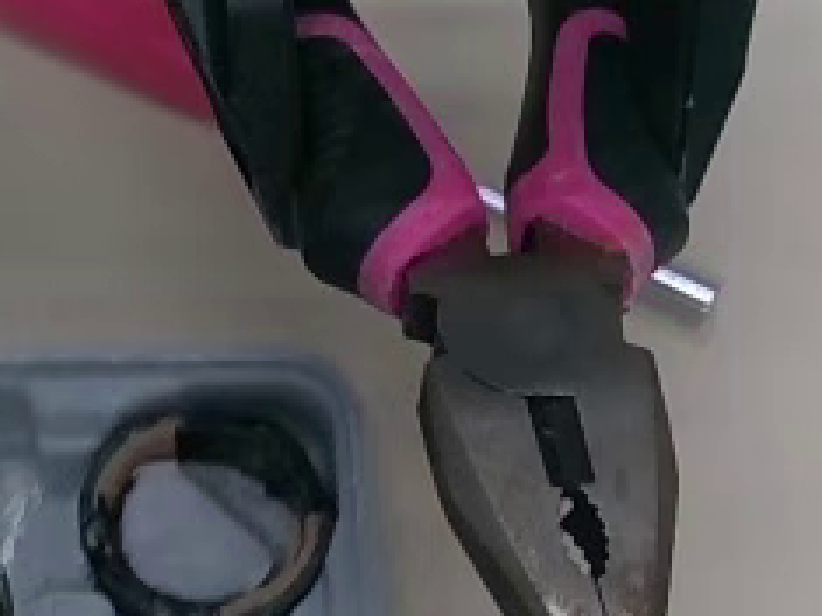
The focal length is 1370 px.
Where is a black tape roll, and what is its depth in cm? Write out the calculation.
Location: (253, 446)
Endpoints: (82, 528), (330, 528)
Apparent span = 330 − 82 = 248 px
Physical span ≈ 4.3 cm
Distance = focal length × physical span / apparent span = 1370 × 4.3 / 248 = 23.8 cm
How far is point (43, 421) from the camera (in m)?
0.253
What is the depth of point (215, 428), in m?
0.244
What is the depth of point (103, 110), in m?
0.301
